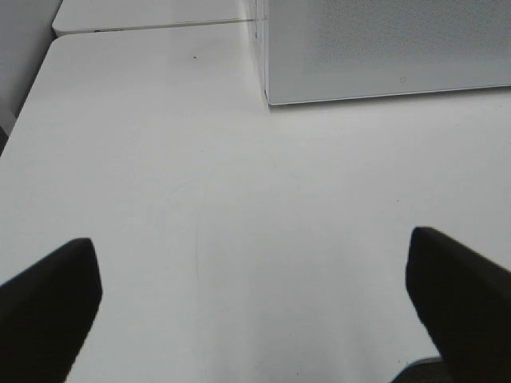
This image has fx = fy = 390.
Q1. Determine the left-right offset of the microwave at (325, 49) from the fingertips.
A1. 0.094 metres right.

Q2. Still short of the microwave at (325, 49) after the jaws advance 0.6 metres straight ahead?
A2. No.

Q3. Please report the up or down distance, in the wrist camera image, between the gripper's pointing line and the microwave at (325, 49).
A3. 0.043 metres up.

